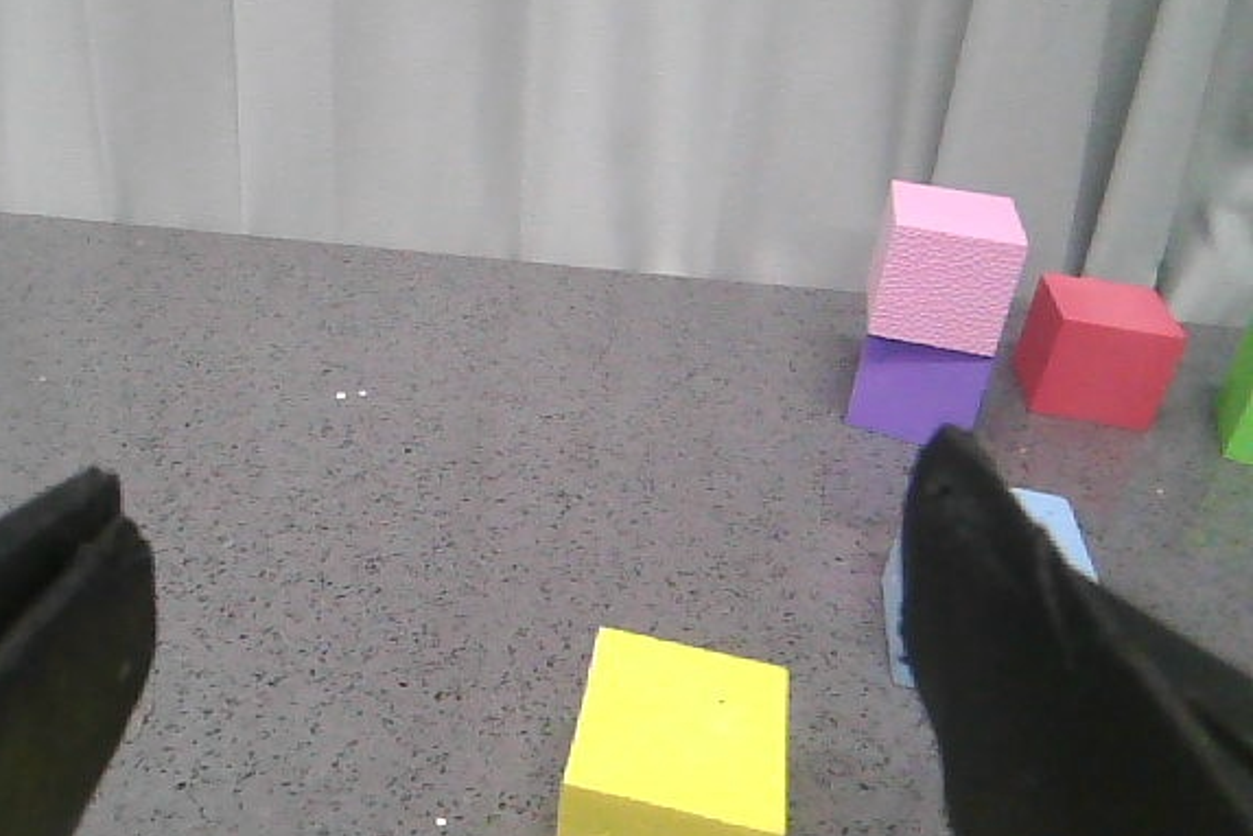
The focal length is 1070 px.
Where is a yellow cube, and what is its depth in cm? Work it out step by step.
Location: (674, 767)
Edge pixels: (566, 760), (787, 791)
Span in the image = sqrt((787 - 566)**2 + (791 - 760)**2) = 223 px
Real span ~ 6.0 cm
Distance from the camera = focal length * real span / span in the image = 1070 * 6.0 / 223 = 28.8 cm
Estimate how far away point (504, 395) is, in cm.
56.9
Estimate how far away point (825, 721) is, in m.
0.394
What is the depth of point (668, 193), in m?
0.696
